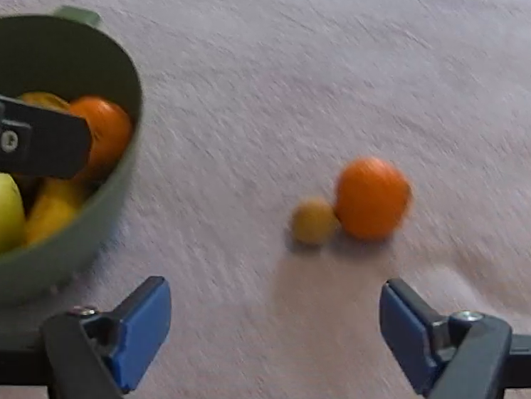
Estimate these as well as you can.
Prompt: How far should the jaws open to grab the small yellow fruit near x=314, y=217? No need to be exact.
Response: 1 in

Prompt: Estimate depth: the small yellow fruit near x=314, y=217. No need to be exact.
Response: 12 in

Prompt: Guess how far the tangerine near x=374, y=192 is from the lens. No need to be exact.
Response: 11 in

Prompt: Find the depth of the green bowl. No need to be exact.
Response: 13 in

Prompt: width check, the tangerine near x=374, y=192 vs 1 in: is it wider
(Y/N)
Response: Y

